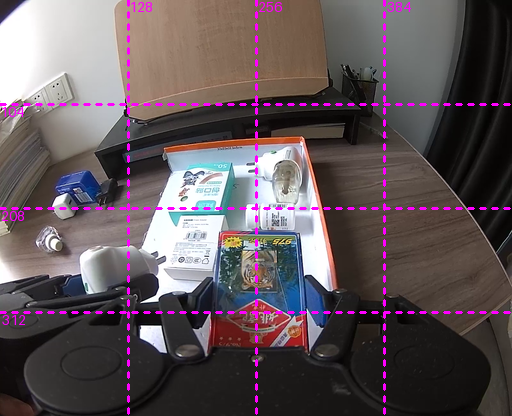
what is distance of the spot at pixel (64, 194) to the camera approximately 33.3 cm
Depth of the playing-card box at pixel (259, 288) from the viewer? approximately 13.2 cm
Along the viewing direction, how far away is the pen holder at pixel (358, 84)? approximately 44.6 cm
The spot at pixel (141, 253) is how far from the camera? approximately 17.9 cm
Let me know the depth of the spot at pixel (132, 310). approximately 7.6 cm
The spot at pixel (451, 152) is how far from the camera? approximately 57.7 cm
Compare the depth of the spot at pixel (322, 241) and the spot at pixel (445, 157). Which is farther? the spot at pixel (445, 157)
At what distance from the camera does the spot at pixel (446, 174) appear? approximately 63.2 cm
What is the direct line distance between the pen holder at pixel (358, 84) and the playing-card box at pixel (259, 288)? approximately 52.9 cm
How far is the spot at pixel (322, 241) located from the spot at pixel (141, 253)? approximately 16.9 cm
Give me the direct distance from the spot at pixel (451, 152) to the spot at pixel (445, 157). approximately 3.2 cm
